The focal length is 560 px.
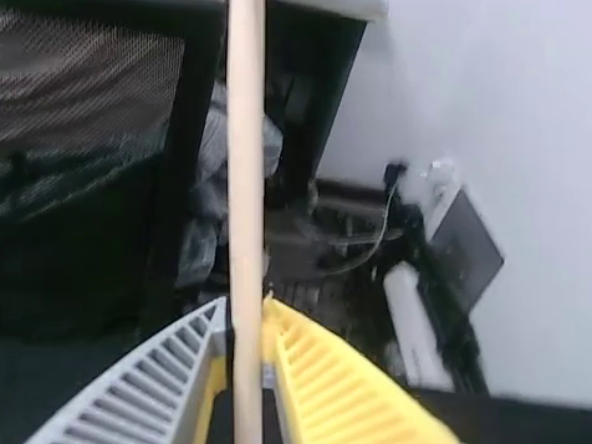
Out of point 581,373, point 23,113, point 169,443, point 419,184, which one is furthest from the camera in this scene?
point 419,184

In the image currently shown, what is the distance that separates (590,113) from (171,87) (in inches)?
31.95

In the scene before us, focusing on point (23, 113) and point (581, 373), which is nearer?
point (23, 113)

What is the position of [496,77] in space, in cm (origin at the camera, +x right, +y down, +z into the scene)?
(44.6, -32.1, 128.0)

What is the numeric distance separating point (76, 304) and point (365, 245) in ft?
3.635

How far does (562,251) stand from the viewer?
3.449 ft

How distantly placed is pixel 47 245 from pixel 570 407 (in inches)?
21.19

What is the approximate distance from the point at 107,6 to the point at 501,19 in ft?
3.586

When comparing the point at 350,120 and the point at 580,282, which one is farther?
the point at 350,120

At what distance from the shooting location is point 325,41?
1373 mm

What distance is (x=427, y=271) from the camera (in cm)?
152.7

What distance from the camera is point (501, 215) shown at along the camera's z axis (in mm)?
1234

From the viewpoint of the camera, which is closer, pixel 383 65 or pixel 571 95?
pixel 571 95

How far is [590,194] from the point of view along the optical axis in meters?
0.998

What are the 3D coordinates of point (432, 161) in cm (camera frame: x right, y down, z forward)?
(36.3, -16.3, 152.9)

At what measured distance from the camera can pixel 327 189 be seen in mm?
1714

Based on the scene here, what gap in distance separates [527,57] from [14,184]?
1021 mm

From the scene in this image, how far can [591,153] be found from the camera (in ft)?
3.285

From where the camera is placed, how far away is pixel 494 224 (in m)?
1.257

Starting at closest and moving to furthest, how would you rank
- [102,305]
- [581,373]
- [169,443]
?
[169,443]
[102,305]
[581,373]

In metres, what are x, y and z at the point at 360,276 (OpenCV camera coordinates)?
(0.197, 0.168, 1.754)

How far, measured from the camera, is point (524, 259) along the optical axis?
1156 mm

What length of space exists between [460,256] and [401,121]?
0.423m
